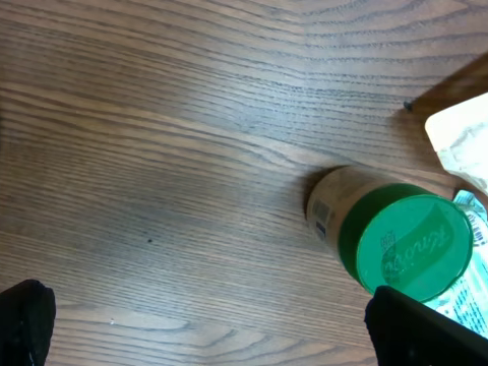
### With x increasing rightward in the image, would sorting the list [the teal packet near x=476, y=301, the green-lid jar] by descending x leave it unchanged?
Yes

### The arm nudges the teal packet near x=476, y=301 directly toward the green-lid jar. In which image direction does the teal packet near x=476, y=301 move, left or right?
Left

